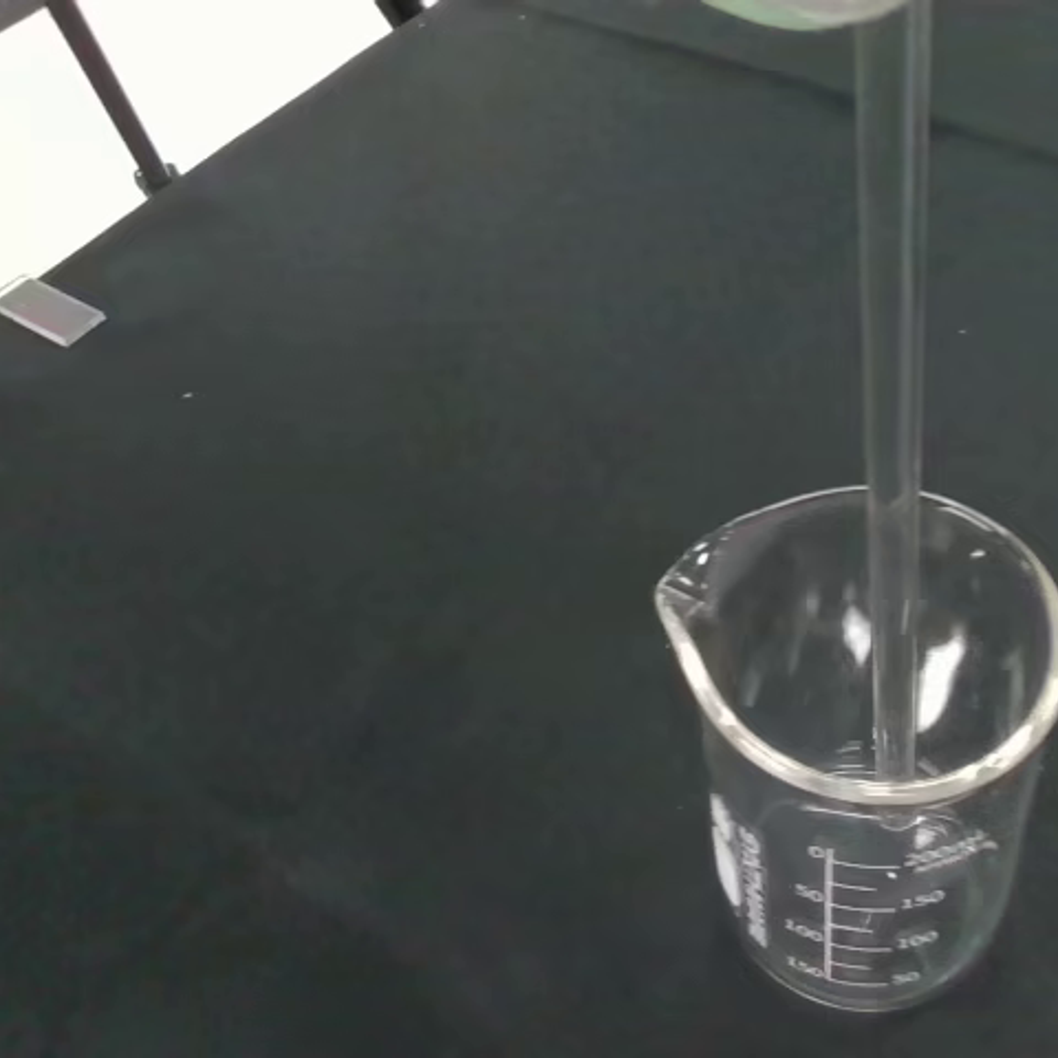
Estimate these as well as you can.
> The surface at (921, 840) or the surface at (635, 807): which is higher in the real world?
surface at (921, 840)
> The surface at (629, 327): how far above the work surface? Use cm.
0.0
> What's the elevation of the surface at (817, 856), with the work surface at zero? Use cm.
6.8
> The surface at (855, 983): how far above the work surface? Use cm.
1.8
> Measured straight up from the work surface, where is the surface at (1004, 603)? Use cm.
8.8
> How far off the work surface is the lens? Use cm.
28.5
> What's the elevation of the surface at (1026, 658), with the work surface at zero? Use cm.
8.5
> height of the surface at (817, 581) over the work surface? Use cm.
7.8
